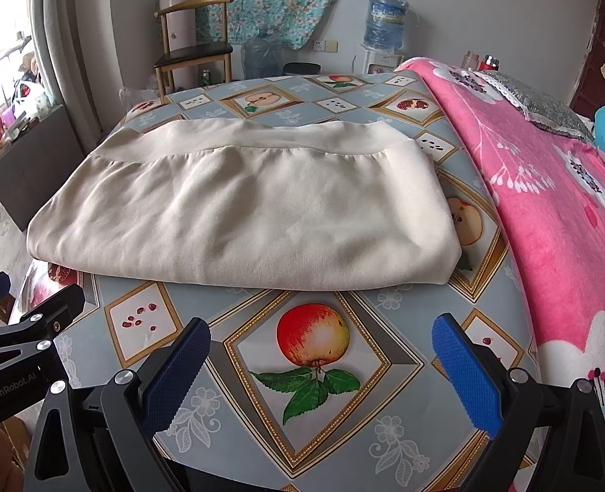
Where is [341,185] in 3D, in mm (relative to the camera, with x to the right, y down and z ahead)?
(39, -62, 276)

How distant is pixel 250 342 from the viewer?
7.99 inches

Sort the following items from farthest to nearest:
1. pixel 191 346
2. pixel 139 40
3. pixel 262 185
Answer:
pixel 139 40 > pixel 262 185 > pixel 191 346

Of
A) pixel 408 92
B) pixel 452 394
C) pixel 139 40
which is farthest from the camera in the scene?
pixel 139 40

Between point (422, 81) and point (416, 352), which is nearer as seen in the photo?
point (416, 352)

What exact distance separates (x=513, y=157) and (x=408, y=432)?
0.436 m

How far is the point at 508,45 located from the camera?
50.68 inches

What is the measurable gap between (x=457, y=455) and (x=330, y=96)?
1.953ft

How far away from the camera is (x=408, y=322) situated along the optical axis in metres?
0.214

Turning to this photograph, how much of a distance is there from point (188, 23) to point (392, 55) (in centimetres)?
135.4

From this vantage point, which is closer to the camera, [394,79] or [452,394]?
[452,394]

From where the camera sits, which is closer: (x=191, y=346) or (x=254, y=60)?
(x=191, y=346)

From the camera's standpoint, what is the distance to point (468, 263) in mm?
238

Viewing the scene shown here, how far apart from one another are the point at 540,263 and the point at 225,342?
13.60 inches

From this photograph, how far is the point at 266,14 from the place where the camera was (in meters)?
1.369

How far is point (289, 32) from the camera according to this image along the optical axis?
1473mm

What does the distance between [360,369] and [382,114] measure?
426 mm

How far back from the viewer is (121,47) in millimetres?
1035

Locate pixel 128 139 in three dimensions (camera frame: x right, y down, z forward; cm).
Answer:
(-28.4, -16.8, 35.7)

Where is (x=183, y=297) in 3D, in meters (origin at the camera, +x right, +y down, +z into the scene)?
(-0.105, 0.045, 0.224)

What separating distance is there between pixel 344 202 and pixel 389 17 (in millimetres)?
1714

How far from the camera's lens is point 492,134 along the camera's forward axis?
0.387 m

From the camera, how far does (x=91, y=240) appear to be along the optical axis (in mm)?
223
